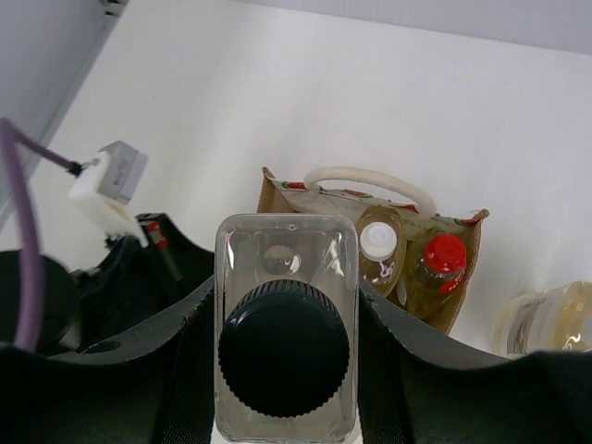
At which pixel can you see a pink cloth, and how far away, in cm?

Not found.

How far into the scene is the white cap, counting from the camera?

30.1 cm.

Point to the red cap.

column 444, row 254

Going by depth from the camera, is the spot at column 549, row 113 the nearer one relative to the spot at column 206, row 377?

No.

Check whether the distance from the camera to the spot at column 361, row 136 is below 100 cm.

Yes.

